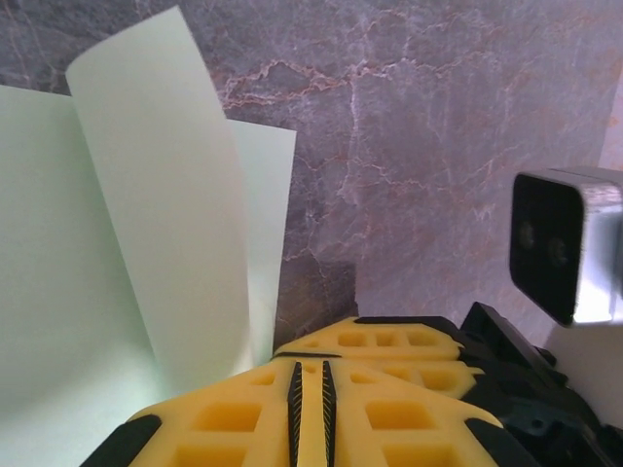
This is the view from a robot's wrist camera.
Q: What's the distance to the flat sheet at (49, 272) from the camera position, in cm?
A: 8 centimetres or so.
Q: which is deeper the surface at (163, 180) or the surface at (515, 38)
A: The surface at (515, 38), it's more distant.
Q: Depth reading at the surface at (328, 38), in cm?
A: Around 12 centimetres.
